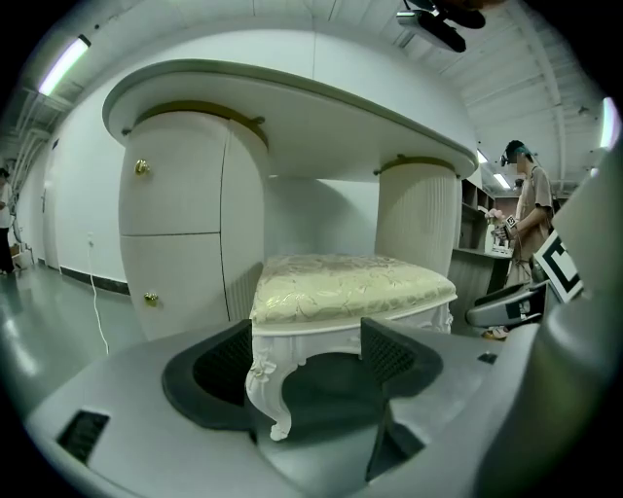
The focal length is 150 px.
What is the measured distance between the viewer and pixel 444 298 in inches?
7.21

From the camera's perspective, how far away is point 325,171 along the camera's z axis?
1.889 feet

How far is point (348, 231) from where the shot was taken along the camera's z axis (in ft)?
2.56

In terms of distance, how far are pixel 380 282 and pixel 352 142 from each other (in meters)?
0.36

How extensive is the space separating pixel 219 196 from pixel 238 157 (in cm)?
8.7

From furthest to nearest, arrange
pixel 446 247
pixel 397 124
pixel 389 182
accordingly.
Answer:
1. pixel 389 182
2. pixel 446 247
3. pixel 397 124

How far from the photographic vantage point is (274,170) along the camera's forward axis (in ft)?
1.86

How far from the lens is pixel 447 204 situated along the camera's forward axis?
32.0cm

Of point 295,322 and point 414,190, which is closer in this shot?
point 295,322

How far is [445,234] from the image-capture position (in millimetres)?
334

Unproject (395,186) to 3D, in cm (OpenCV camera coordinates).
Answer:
(26.2, -19.8, 41.0)

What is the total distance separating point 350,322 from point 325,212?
0.65 meters

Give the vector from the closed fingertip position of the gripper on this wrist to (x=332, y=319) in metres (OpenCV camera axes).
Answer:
(0.011, 0.016, 0.025)

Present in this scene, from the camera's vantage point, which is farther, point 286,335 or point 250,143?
point 250,143

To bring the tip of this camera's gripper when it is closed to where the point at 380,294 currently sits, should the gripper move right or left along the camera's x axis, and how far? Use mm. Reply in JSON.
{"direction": "right", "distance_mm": 70}

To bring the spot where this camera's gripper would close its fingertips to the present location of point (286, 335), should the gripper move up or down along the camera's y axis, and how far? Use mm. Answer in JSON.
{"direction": "down", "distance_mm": 28}

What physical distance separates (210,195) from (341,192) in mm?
645

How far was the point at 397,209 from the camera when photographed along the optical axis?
0.41 m

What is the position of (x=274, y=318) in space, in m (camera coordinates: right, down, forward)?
(-0.034, 0.064, 0.125)

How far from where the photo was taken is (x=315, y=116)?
0.770 feet

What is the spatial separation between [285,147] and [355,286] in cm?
41.1

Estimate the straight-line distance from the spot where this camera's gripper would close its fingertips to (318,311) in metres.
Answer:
0.03

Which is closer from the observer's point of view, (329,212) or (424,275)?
(424,275)

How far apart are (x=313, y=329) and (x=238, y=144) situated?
31.5 cm

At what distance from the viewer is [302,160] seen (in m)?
0.47

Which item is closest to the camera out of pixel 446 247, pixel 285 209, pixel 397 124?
pixel 397 124

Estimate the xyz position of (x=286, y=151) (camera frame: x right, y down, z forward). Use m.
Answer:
(-0.078, -0.294, 0.393)
